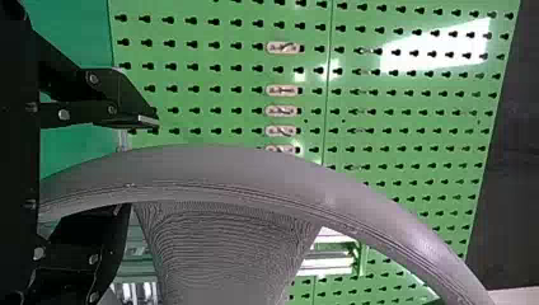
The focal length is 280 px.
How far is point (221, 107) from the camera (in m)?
0.659
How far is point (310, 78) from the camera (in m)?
0.674
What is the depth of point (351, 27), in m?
0.662
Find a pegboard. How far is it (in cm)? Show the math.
Position in the image: (395, 70)
Endpoints: (160, 128), (492, 128)
Size in the image = 492 - 160 = 332 px
Physical size: about 89.8 cm
Depth = focal length * physical size / size in the image = 280 * 89.8 / 332 = 75.7 cm
